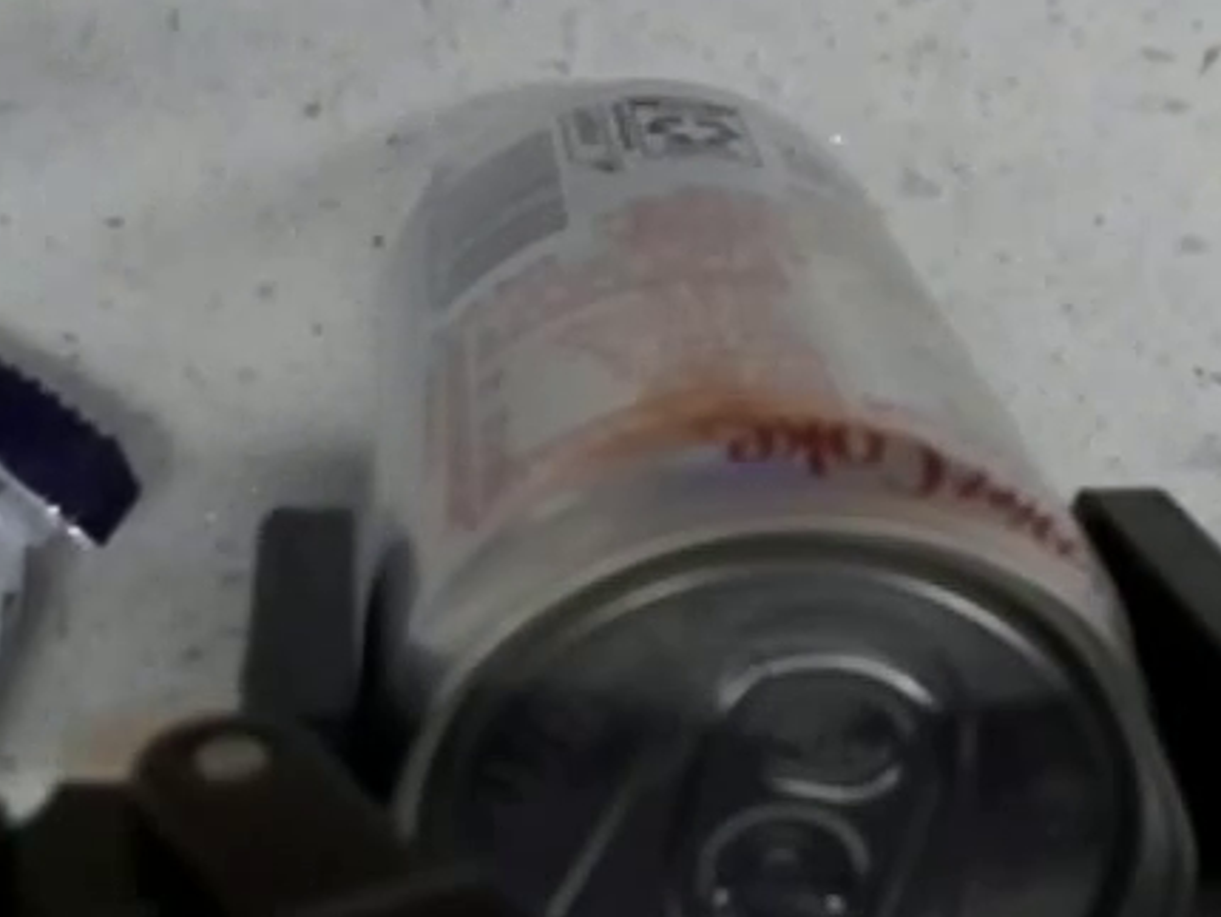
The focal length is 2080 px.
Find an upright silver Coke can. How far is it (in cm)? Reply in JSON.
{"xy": [759, 600], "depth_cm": 13.5}
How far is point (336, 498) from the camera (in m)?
0.248
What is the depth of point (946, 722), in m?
0.138
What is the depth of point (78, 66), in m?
0.230
